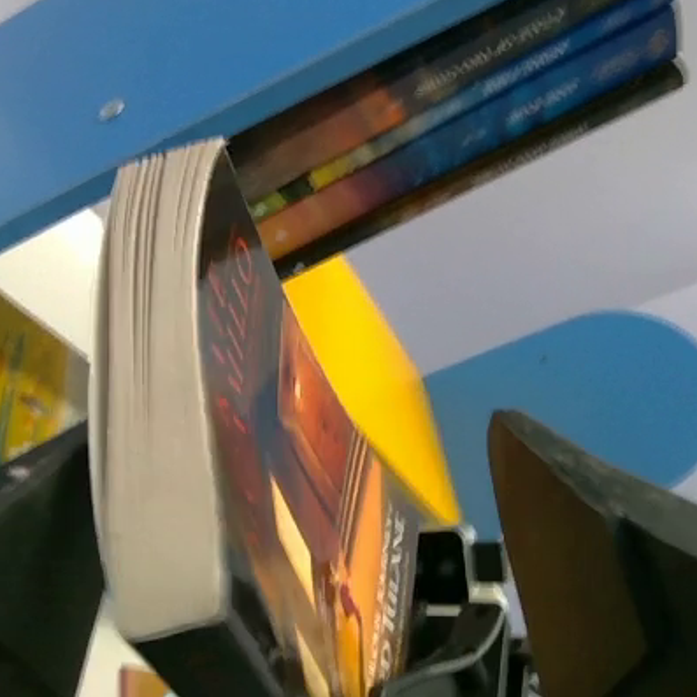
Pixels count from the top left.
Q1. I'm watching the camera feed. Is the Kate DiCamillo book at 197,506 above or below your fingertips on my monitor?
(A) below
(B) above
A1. (A)

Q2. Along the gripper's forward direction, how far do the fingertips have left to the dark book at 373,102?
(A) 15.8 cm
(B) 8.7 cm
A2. (A)

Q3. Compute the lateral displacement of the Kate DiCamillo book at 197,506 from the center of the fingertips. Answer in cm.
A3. left by 1.3 cm

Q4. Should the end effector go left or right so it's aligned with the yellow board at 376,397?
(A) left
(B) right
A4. (B)

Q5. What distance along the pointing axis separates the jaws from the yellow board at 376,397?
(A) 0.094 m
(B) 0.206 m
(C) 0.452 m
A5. (B)

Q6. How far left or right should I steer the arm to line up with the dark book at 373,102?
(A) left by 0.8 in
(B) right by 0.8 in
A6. (B)

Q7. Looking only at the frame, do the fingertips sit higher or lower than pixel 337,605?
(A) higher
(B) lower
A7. (A)

